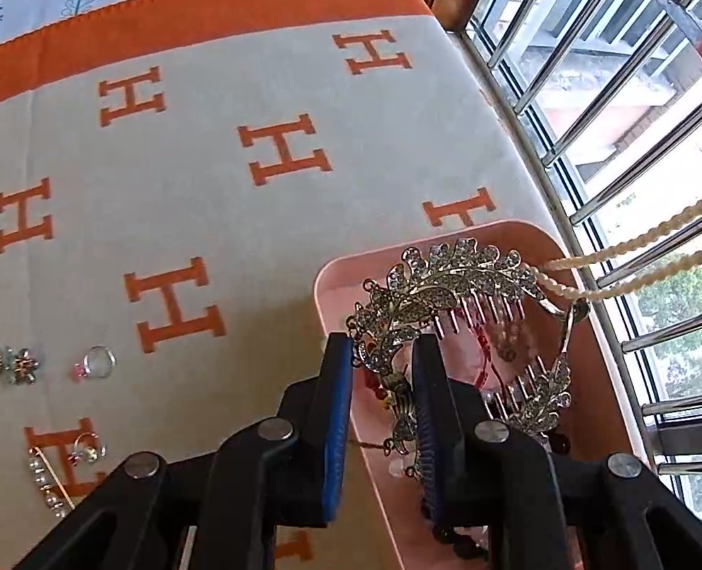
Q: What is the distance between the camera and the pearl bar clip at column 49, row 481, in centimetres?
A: Approx. 17.2 cm.
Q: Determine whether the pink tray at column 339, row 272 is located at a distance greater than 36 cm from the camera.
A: No.
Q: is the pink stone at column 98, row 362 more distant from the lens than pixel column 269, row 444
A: Yes.
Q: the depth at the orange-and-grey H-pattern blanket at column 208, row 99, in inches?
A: Approx. 9.9 in.
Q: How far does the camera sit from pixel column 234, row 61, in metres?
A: Approx. 0.262 m.
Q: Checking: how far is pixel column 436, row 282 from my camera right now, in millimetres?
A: Approx. 129 mm.
